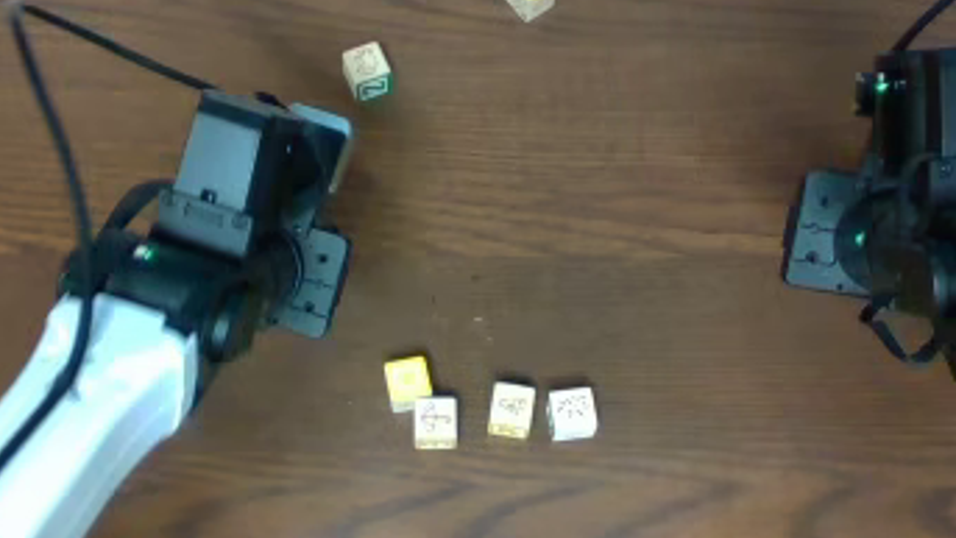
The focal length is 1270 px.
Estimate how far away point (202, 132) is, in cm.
62.6
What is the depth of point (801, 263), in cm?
70.3
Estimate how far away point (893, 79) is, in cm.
59.7
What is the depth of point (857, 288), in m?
0.705
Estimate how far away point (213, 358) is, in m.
0.601
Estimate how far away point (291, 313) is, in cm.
76.5
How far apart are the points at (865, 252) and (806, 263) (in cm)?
4.9
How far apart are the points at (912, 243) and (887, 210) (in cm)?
10.2
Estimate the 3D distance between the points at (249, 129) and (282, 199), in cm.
5.2
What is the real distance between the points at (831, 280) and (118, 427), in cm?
39.9
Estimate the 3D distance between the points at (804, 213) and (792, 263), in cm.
2.8
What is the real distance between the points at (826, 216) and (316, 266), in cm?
29.2
